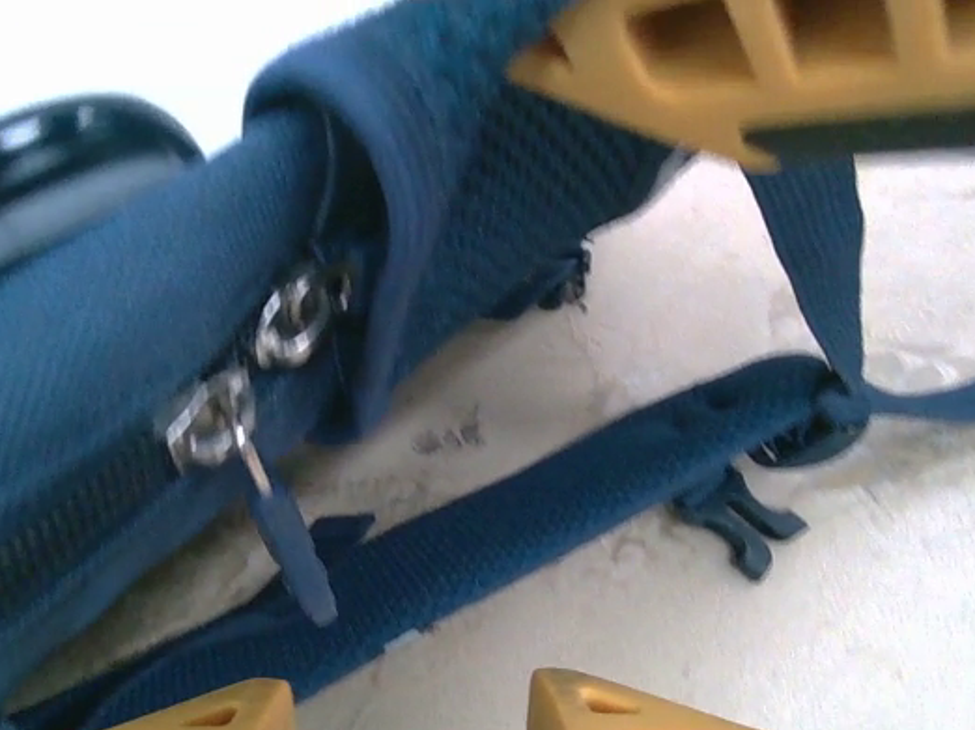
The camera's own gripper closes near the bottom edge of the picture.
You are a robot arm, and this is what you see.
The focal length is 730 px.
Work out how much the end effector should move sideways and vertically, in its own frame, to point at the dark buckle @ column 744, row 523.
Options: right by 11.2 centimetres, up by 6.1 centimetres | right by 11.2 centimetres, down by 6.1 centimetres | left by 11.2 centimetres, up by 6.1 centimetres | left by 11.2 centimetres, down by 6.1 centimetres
right by 11.2 centimetres, down by 6.1 centimetres
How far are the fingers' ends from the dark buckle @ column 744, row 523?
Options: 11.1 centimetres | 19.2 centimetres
19.2 centimetres
